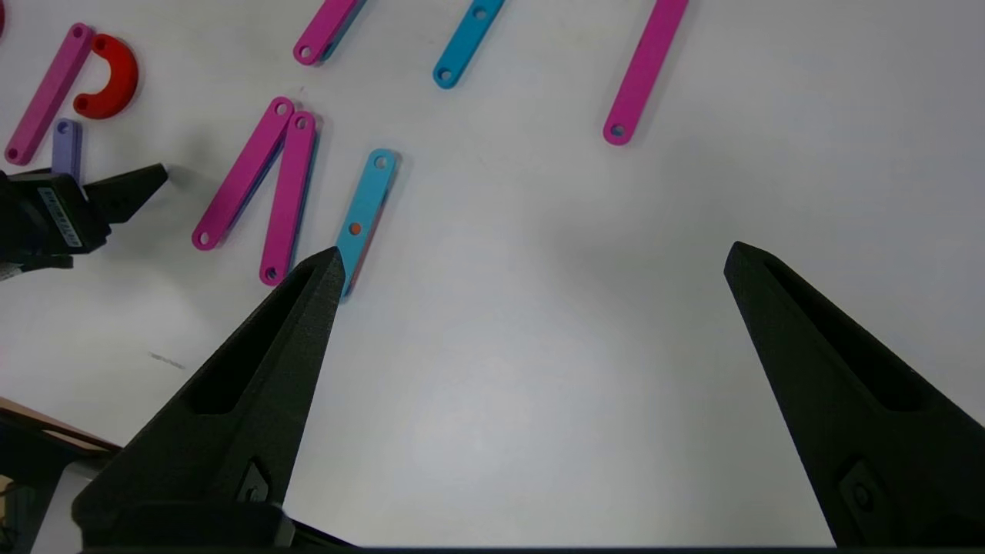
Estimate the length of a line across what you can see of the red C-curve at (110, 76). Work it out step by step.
Actual size ≈ 6.6 cm
Edges: (97, 119), (122, 40)
Size in the image = √((122 − 97)² + (119 − 40)²) = 83 px
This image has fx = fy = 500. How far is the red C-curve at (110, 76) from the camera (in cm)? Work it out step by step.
Distance from the camera = focal length × actual size / size in the image = 500 × 6.6 / 83 = 39.8 cm
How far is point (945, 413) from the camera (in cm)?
7.4
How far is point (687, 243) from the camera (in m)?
0.33
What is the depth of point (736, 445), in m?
0.32
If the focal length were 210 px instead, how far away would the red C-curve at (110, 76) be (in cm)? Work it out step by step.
Distance from the camera = focal length × actual size / size in the image = 210 × 6.6 / 83 = 16.7 cm
